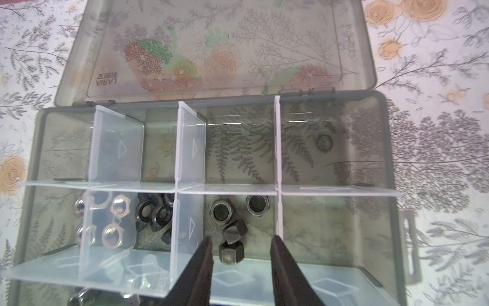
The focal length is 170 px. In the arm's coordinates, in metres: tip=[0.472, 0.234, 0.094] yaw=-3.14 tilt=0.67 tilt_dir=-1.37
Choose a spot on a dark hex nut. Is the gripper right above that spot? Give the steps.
Dark hex nut: at (231, 253)
Spot straight below the gripper: (251, 219)
Error right in the image ~ -0.017 m
Error up in the image ~ -0.024 m
Image right, in the arm's axes = (cos(yaw), sin(yaw)) = (cos(-3.14), sin(-3.14)) = (-1.000, -0.002)
Image up, in the arm's axes = (-sin(yaw), cos(yaw)) = (0.002, -1.000)
Move = error right * image right + error up * image up = -0.017 * (-1.000, -0.002) + (-0.024) * (0.002, -1.000) = (0.017, 0.024) m
Target = tip + move = (0.472, 0.234) + (0.017, 0.024) = (0.489, 0.258) m
Distance to move = sqrt(0.017**2 + 0.024**2) = 0.029 m
Lined up (within 0.02 m)? 0.029 >= 0.02, so no
